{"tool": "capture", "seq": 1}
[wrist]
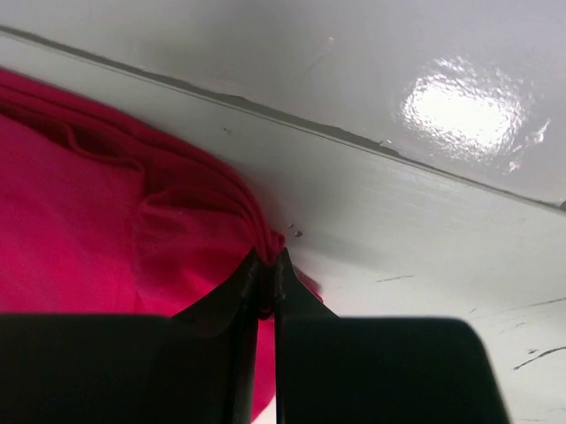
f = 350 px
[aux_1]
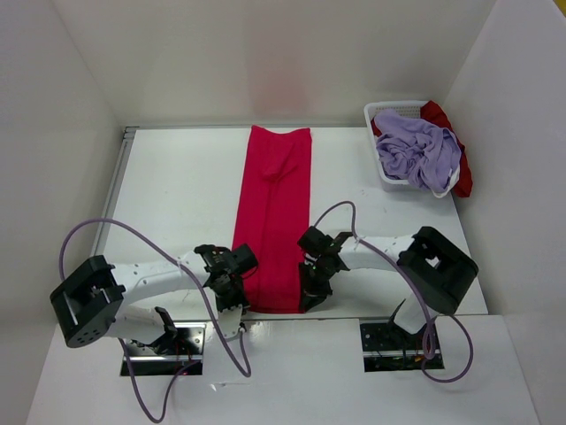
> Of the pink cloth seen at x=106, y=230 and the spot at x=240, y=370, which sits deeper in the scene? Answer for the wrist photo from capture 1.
The pink cloth seen at x=106, y=230.
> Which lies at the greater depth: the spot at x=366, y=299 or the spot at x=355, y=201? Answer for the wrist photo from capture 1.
The spot at x=366, y=299.
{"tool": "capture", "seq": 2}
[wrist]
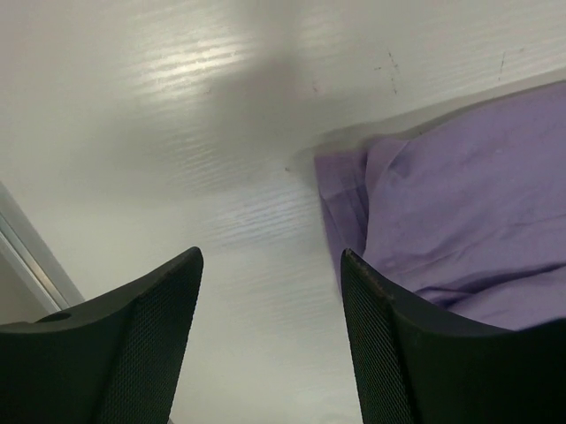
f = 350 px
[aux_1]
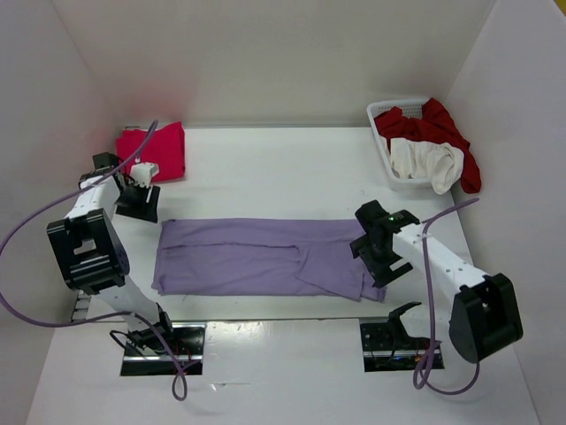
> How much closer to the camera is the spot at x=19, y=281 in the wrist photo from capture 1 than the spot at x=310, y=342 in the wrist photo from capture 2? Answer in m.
0.064 m.
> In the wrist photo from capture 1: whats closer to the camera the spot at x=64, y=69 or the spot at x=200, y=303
The spot at x=200, y=303.
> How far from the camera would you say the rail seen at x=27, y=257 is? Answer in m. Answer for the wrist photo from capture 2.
~0.210 m.
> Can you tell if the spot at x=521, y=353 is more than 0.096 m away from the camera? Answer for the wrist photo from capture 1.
Yep.
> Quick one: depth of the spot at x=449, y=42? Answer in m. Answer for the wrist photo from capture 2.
~0.163 m.
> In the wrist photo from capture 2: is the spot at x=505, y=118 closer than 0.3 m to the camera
Yep.
